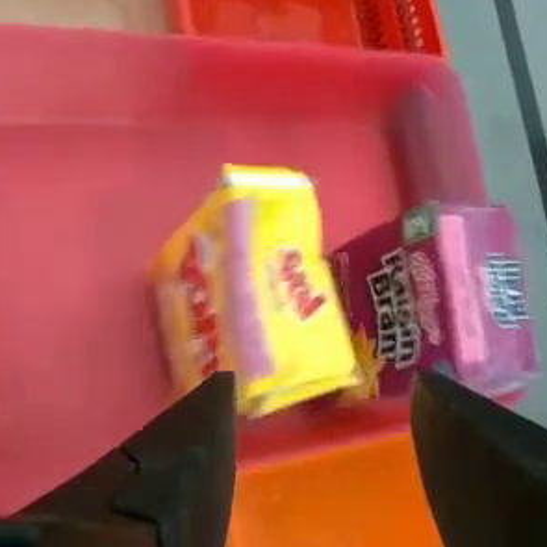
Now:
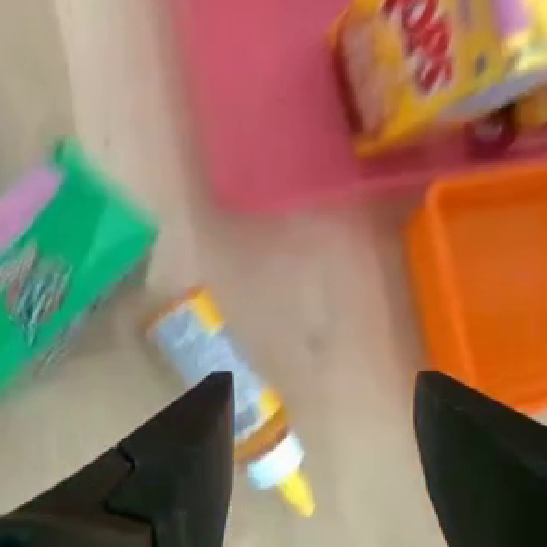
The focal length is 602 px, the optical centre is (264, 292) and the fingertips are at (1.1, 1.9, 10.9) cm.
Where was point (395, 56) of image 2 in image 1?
[184, 329]
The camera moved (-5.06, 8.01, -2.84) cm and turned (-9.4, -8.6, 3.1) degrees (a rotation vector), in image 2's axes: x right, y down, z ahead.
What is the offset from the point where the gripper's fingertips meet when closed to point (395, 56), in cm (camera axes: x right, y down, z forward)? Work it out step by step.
Match in image 1: (184, 329)
Lens distortion: small
With the camera's turn undone = (184, 329) rotated by (9.4, 8.6, -3.1) degrees = (274, 232)
Disparity in y = 232 - 56 = 176 px
Pixels from centre = 232 - 292 = -60 px
Depth = (focal length × move down - pixels from centre × move ahead) / disparity = (602 × 8.01 - (-60) × (-2.84)) / 176 = (4822.02 - 170.4) / 176 = 4651.62 / 176 = 26.4 cm
Right of the camera = (x - centre x) × depth / focal length = (395 - 264) × 26.4 / 602 = 5.7 cm
Down from the camera = (y - centre y) × depth / focal length = (56 - 292) × 26.4 / 602 = -10.3 cm
Offset = (right, down, depth) - fingertips = (5.7, -10.3, 26.4) - (1.1, 1.9, 10.9) = (4.6, -12.2, 15.5) cm
Between the fingers? no
